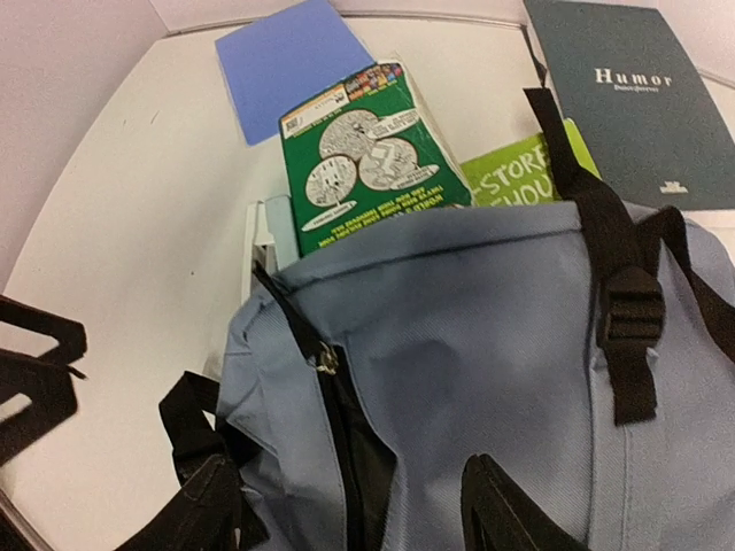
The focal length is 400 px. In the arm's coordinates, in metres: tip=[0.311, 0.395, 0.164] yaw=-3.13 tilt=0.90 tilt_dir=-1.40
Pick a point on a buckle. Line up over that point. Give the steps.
Buckle: at (632, 297)
Going straight down, the gripper lands at: (400, 459)
Error right in the picture ≈ 0.112 m
Error up in the picture ≈ 0.060 m
Picture right, in the arm's axes = (cos(yaw), sin(yaw)) = (cos(-3.13), sin(-3.13)) = (-1.000, -0.012)
Picture up, in the arm's axes = (-sin(yaw), cos(yaw)) = (0.012, -1.000)
Move = error right * picture right + error up * picture up = 0.112 * (-1.000, -0.012) + 0.060 * (0.012, -1.000) = (-0.111, -0.061) m
New position = tip + move = (0.311, 0.395) + (-0.111, -0.061) = (0.200, 0.334) m
Distance to move = sqrt((-0.111)^2 + (-0.061)^2) = 0.127 m
Already lined up (within 0.02 m)? 0.127 >= 0.02, so no
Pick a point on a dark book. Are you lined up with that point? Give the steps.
Dark book: at (626, 80)
Going straight down, the gripper lands at: (400, 459)
Error right in the picture ≈ 0.225 m
Error up in the picture ≈ 0.282 m
Picture right, in the arm's axes = (cos(yaw), sin(yaw)) = (cos(-3.13), sin(-3.13)) = (-1.000, -0.012)
Picture up, in the arm's axes = (-sin(yaw), cos(yaw)) = (0.012, -1.000)
Move = error right * picture right + error up * picture up = 0.225 * (-1.000, -0.012) + 0.282 * (0.012, -1.000) = (-0.222, -0.285) m
New position = tip + move = (0.311, 0.395) + (-0.222, -0.285) = (0.089, 0.110) m
Distance to move = sqrt((-0.222)^2 + (-0.285)^2) = 0.361 m
Lined up (within 0.02 m)? 0.361 >= 0.02, so no
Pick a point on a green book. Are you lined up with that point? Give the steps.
Green book: at (511, 175)
Going straight down, the gripper lands at: (400, 459)
Error right in the picture ≈ 0.086 m
Error up in the picture ≈ 0.184 m
Picture right, in the arm's axes = (cos(yaw), sin(yaw)) = (cos(-3.13), sin(-3.13)) = (-1.000, -0.012)
Picture up, in the arm's axes = (-sin(yaw), cos(yaw)) = (0.012, -1.000)
Move = error right * picture right + error up * picture up = 0.086 * (-1.000, -0.012) + 0.184 * (0.012, -1.000) = (-0.084, -0.185) m
New position = tip + move = (0.311, 0.395) + (-0.084, -0.185) = (0.227, 0.210) m
Distance to move = sqrt((-0.084)^2 + (-0.185)^2) = 0.203 m
Lined up (within 0.02 m)? 0.203 >= 0.02, so no
